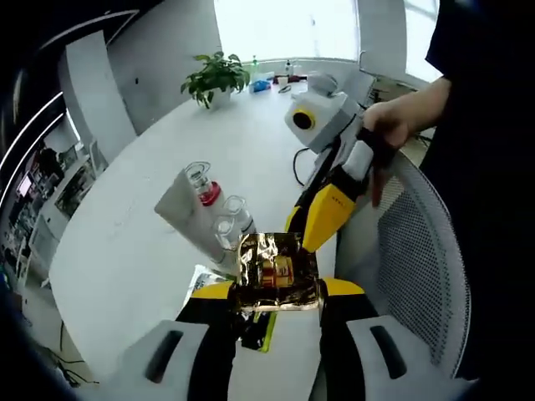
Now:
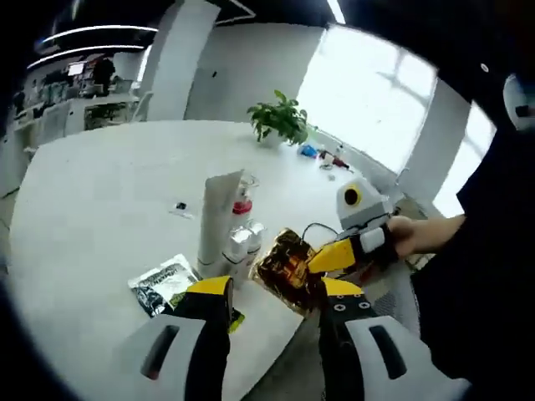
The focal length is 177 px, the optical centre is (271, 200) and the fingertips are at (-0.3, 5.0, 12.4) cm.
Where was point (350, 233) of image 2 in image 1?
[326, 157]
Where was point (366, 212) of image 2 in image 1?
[330, 128]
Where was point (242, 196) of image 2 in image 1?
[204, 186]
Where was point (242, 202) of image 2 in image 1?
[208, 191]
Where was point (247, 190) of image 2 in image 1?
[205, 177]
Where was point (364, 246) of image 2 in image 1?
[355, 175]
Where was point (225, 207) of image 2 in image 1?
[194, 211]
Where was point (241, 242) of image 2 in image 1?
[228, 231]
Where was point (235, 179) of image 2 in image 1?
[181, 182]
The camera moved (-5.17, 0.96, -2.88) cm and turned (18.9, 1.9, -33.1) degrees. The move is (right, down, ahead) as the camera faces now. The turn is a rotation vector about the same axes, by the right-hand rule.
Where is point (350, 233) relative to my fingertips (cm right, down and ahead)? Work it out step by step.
Match in image 1: (326, 157)
Lens distortion: too large to triangulate
Estimated depth ≈ 22.0 cm
Right of the camera ≈ 10.8 cm
Down from the camera ≈ 4.5 cm
From the fingertips = (right, down, depth) - fingertips = (10.8, 4.5, 22.0) - (-0.3, 5.0, 12.4) = (11.1, -0.5, 9.6) cm
Is that point where the fingertips would close? no
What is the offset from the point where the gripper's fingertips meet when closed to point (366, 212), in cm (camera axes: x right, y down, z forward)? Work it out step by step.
Match in image 1: (330, 128)
Lens distortion: too large to triangulate
Estimated depth ≈ 21.8 cm
Right of the camera ≈ 13.2 cm
Down from the camera ≈ 1.7 cm
From the fingertips = (right, down, depth) - fingertips = (13.2, 1.7, 21.8) - (-0.3, 5.0, 12.4) = (13.5, -3.3, 9.4) cm
Is that point where the fingertips would close? no
